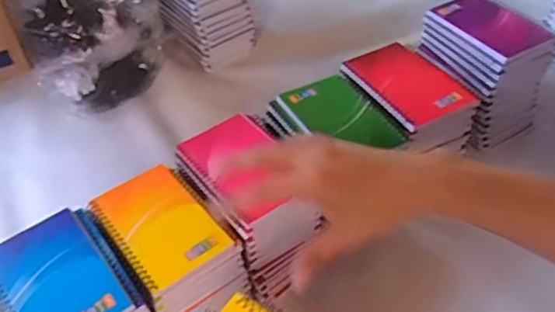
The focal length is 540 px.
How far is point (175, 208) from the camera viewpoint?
500mm

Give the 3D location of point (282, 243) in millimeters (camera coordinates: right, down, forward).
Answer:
(5, 85, 524)

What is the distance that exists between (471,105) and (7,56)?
65.9cm

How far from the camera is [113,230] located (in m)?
0.48

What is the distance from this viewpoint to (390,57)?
60.0 cm

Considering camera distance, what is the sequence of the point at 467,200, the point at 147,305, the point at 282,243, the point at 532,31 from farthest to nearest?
the point at 532,31 → the point at 282,243 → the point at 147,305 → the point at 467,200

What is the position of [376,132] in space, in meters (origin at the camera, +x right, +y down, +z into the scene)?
(0.098, -0.023, 0.535)

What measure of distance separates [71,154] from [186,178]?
256 millimetres

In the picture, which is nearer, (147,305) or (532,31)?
(147,305)

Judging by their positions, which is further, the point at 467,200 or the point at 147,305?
the point at 147,305

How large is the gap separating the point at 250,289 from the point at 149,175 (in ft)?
0.49

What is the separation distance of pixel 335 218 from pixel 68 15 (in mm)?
551

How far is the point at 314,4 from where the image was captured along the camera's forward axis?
977mm

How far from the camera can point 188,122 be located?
72.8cm

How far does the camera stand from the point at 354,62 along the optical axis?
0.60m

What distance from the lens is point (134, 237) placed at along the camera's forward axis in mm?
478

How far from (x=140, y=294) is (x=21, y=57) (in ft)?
1.73

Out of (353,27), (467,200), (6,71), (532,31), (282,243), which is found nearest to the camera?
(467,200)

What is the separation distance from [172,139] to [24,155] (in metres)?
0.19

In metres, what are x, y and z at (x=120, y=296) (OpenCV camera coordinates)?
(-0.124, 0.110, 0.425)

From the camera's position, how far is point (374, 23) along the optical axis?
0.96 m

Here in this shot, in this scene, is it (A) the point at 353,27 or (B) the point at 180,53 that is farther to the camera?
(A) the point at 353,27

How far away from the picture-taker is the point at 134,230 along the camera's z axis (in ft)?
1.59
